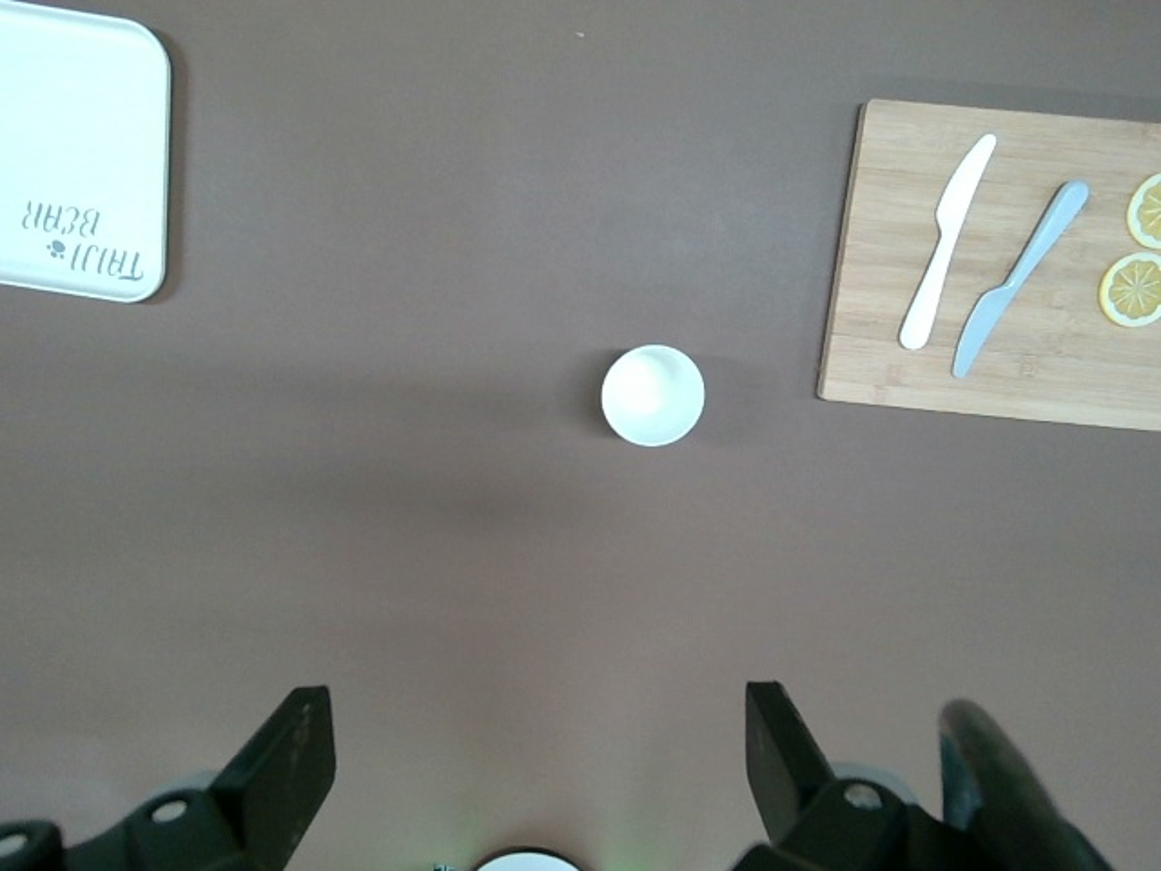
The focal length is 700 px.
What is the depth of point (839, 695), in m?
0.658
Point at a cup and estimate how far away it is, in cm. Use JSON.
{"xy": [655, 394], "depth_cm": 59.8}
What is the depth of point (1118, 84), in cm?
55.0
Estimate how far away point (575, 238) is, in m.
0.584
